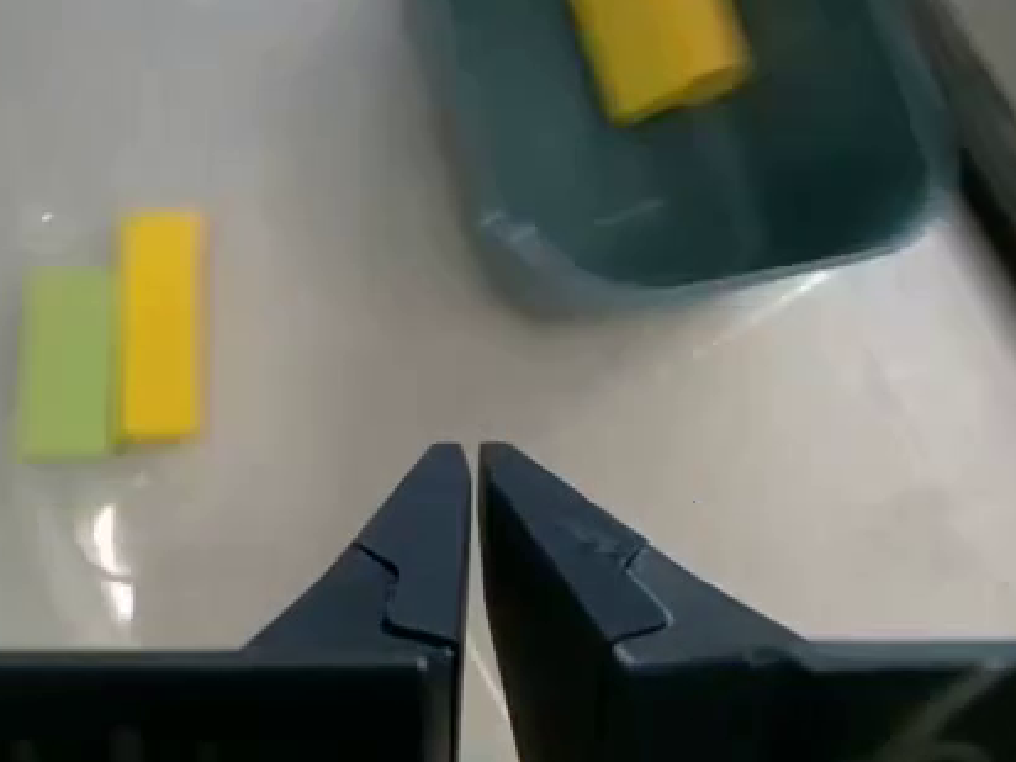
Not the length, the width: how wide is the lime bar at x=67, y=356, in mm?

29mm or so.

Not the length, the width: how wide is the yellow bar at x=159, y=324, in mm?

29mm or so.

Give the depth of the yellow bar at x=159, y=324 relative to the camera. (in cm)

The depth is 26.8cm.

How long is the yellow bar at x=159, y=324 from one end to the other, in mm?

It's about 79mm long.

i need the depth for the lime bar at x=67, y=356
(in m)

The depth is 0.262m.

